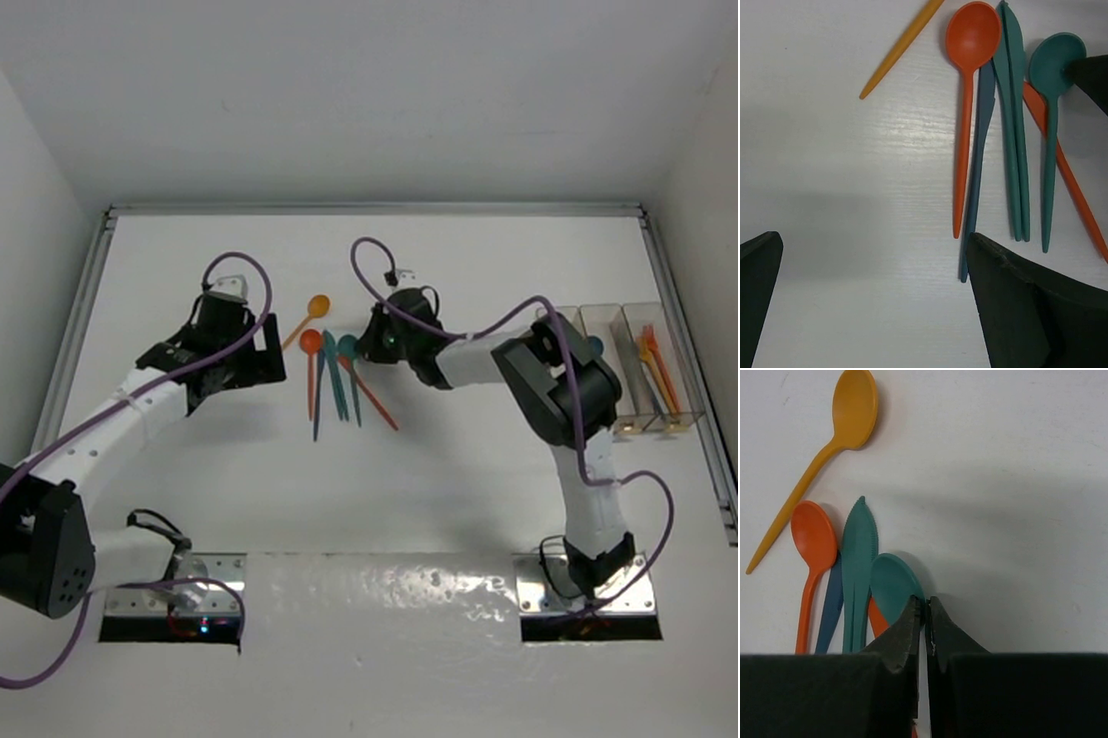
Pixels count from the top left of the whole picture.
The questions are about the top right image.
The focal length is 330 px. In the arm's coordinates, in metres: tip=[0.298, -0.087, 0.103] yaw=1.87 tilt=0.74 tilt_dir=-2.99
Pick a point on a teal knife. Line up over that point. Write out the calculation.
Teal knife: at (1008, 125)
Where the gripper would land: (859, 203)
Offset right in the picture ~ 0.119 m
Offset up in the picture ~ 0.061 m
Picture right, in the arm's axes = (cos(yaw), sin(yaw)) = (cos(1.87), sin(1.87)) = (-0.295, 0.956)
Picture up, in the arm's axes = (-sin(yaw), cos(yaw)) = (-0.956, -0.295)
Move = offset right * picture right + offset up * picture up = 0.119 * (-0.295, 0.956) + 0.061 * (-0.956, -0.295) = (-0.093, 0.096) m
Target = tip + move = (0.298, -0.087) + (-0.093, 0.096) = (0.205, 0.009) m
Length of the move = sqrt((-0.093)**2 + 0.096**2) = 0.134 m
Lined up to begin with (within 0.02 m)? 0.134 >= 0.02, so no
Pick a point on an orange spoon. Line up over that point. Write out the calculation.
Orange spoon: at (969, 50)
Where the gripper would land: (859, 203)
Offset right in the picture ~ 0.082 m
Offset up in the picture ~ 0.114 m
Picture right, in the arm's axes = (cos(yaw), sin(yaw)) = (cos(1.87), sin(1.87)) = (-0.295, 0.956)
Picture up, in the arm's axes = (-sin(yaw), cos(yaw)) = (-0.956, -0.295)
Move = offset right * picture right + offset up * picture up = 0.082 * (-0.295, 0.956) + 0.114 * (-0.956, -0.295) = (-0.133, 0.045) m
Target = tip + move = (0.298, -0.087) + (-0.133, 0.045) = (0.165, -0.042) m
Length of the move = sqrt((-0.133)**2 + 0.045**2) = 0.140 m
Lined up to begin with (within 0.02 m)? 0.140 >= 0.02, so no
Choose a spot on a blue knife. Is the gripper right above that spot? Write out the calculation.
Blue knife: at (975, 182)
Where the gripper would land: (859, 203)
Offset right in the picture ~ 0.094 m
Offset up in the picture ~ 0.015 m
Picture right, in the arm's axes = (cos(yaw), sin(yaw)) = (cos(1.87), sin(1.87)) = (-0.295, 0.956)
Picture up, in the arm's axes = (-sin(yaw), cos(yaw)) = (-0.956, -0.295)
Move = offset right * picture right + offset up * picture up = 0.094 * (-0.295, 0.956) + 0.015 * (-0.956, -0.295) = (-0.042, 0.085) m
Target = tip + move = (0.298, -0.087) + (-0.042, 0.085) = (0.256, -0.002) m
Length of the move = sqrt((-0.042)**2 + 0.085**2) = 0.095 m
Lined up (within 0.02 m)? 0.095 >= 0.02, so no
